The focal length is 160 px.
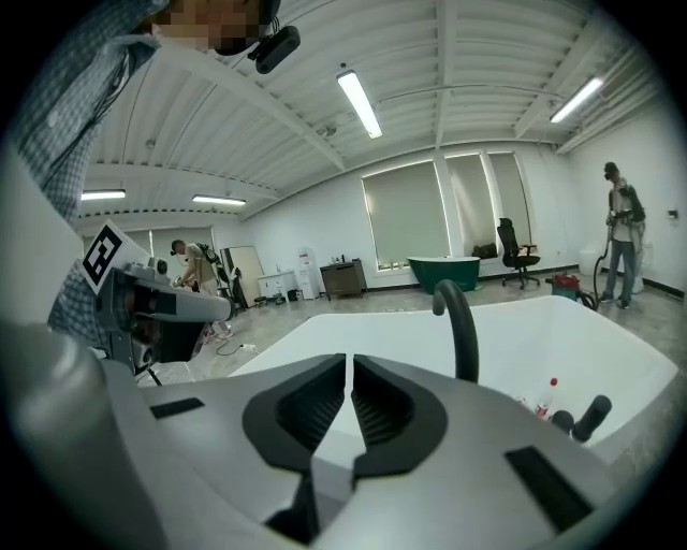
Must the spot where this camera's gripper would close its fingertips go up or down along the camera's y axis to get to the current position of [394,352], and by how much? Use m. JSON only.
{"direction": "down", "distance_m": 0.269}

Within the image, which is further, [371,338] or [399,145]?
[399,145]

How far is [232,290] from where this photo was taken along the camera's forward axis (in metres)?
4.163

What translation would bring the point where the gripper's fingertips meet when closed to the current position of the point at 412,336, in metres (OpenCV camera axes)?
(0.310, 0.243, 0.577)

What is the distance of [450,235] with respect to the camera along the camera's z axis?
311.5cm

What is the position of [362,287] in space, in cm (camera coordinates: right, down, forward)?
(35.2, 33.9, 363.0)

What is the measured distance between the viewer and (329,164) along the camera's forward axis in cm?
337.7

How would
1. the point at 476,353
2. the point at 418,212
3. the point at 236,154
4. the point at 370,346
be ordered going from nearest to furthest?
1. the point at 476,353
2. the point at 370,346
3. the point at 236,154
4. the point at 418,212

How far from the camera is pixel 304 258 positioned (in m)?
4.231

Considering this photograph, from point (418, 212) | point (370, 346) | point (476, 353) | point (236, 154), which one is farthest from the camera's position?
point (418, 212)

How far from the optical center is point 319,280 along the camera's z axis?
173.04 inches

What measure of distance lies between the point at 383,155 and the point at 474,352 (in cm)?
394.9

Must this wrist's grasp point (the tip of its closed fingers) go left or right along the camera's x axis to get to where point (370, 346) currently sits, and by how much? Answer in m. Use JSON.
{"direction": "right", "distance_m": 0.113}

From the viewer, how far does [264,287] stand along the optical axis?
4.577m

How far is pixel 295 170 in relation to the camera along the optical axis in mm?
3294

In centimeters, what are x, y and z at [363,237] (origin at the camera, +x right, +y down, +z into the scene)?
(39.5, -81.7, 377.3)

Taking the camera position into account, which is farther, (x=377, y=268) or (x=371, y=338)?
(x=377, y=268)

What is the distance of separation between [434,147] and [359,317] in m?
4.006

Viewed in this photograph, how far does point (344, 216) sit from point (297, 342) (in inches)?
138.57

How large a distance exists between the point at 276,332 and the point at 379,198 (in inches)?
138.95

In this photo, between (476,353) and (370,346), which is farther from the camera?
(370,346)

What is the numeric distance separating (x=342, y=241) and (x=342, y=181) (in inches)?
59.16

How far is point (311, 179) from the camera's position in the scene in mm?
3698

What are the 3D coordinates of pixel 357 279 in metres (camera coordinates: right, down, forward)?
(0.243, 0.161, 3.464)

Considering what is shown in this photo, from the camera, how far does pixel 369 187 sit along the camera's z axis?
360.4cm

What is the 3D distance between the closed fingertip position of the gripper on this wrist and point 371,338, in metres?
0.699

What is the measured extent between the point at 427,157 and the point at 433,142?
1.270 ft
